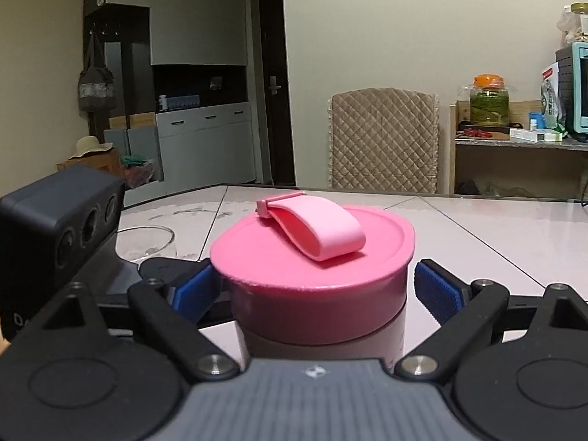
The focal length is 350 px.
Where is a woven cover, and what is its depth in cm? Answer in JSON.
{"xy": [384, 134], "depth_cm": 126.4}
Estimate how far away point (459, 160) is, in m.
1.215
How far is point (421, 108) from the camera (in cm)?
120.2
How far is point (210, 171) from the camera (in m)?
2.782
